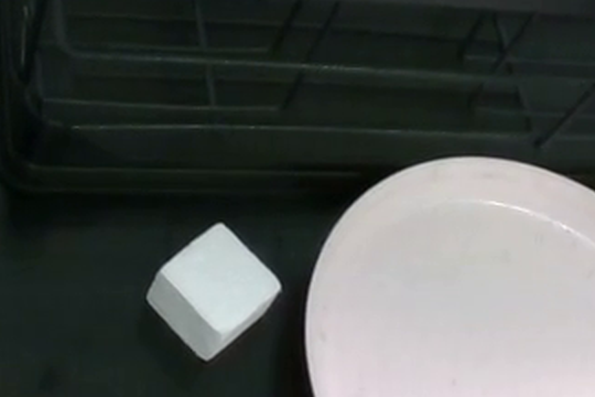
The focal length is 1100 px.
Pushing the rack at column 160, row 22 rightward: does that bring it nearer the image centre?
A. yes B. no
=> A.
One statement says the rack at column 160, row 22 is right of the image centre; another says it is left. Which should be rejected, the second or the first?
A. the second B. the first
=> B.
